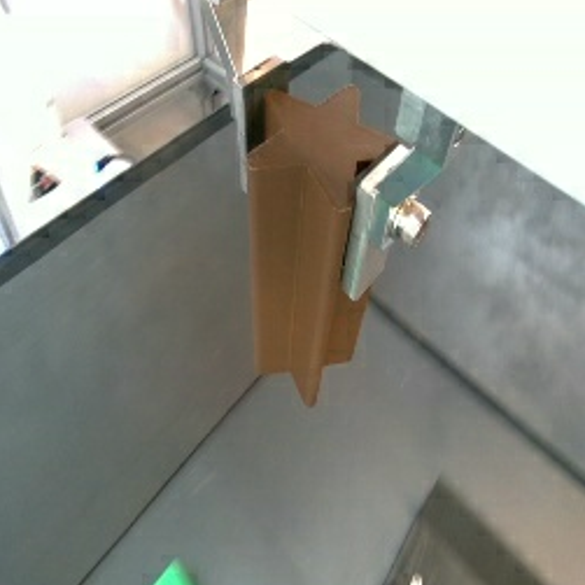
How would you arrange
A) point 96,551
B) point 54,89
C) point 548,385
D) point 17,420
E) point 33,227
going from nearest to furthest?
point 17,420 < point 96,551 < point 548,385 < point 33,227 < point 54,89

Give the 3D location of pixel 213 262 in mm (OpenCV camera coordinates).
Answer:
(-90, -26, 412)

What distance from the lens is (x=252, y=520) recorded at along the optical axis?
1.224ft

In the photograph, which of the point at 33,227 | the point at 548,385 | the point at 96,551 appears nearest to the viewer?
the point at 96,551

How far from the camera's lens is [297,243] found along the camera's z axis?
14.1 centimetres

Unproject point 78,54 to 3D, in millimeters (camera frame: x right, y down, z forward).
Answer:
(-427, -356, 713)

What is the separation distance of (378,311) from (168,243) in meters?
0.285

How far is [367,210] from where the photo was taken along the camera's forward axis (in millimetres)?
111

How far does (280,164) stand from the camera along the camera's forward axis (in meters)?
0.124

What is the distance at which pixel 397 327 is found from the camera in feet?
1.625

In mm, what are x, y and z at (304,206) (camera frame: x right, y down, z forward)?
(4, -23, 130)

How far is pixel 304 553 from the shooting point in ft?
1.181

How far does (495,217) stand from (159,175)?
390 millimetres

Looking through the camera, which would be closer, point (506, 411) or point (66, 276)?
point (66, 276)

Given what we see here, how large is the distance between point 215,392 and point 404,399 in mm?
226

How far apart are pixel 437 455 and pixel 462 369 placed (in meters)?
0.090

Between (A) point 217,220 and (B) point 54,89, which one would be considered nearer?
(A) point 217,220

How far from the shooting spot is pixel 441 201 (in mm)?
471

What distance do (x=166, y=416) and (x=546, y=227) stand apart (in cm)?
45.2

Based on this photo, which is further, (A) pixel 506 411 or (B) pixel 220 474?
(A) pixel 506 411

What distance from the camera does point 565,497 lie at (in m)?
0.394

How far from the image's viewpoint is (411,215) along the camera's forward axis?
0.107m

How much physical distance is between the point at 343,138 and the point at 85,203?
326 millimetres
